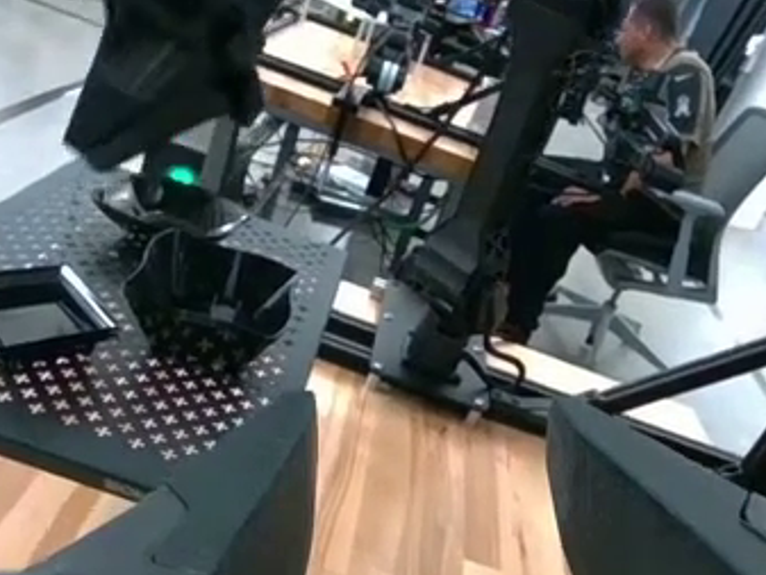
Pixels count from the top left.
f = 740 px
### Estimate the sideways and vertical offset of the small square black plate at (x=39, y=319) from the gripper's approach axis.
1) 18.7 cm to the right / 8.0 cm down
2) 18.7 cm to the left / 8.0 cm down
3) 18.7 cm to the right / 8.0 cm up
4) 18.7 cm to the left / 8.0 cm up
2

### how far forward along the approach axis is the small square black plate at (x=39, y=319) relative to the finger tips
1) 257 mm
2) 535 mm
1

